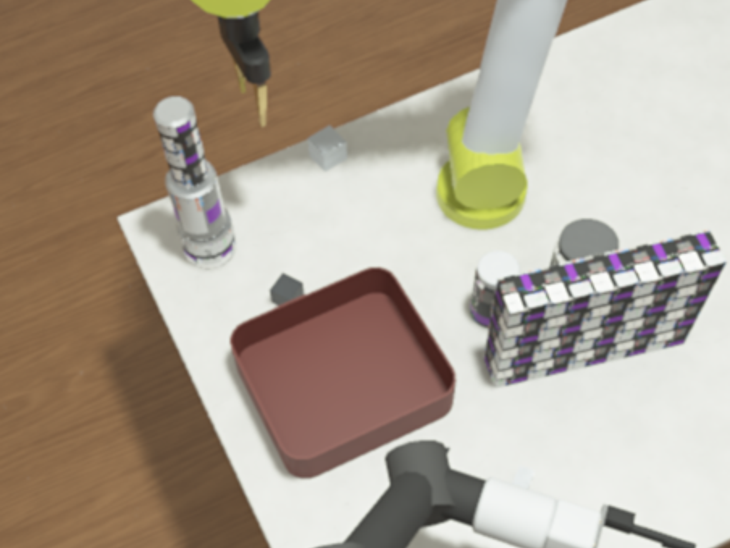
Query: I'm trying to tell which is farther from the camera, the spot at (467,432) or the spot at (207,448).
1) the spot at (207,448)
2) the spot at (467,432)
Result: 1
Query: I'm checking: the can at (197,207) further than 0.6 m from the camera?
1) Yes
2) No
Result: 1
Query: Check if the spot at (189,136) is closer to camera than the block at (327,149).
1) No
2) Yes
Result: 2
Query: Please report the distance between the lens and the bin at (343,370).
1) 2.50 m
2) 0.83 m
3) 0.48 m
4) 1.44 m
Result: 4
